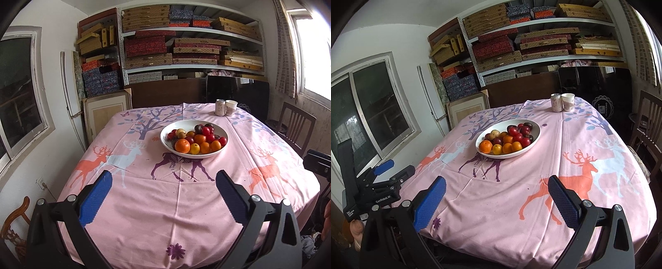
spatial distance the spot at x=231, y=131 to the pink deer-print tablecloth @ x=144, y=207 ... 47.7 centimetres
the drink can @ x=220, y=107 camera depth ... 67.1 centimetres
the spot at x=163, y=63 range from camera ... 125.8 centimetres
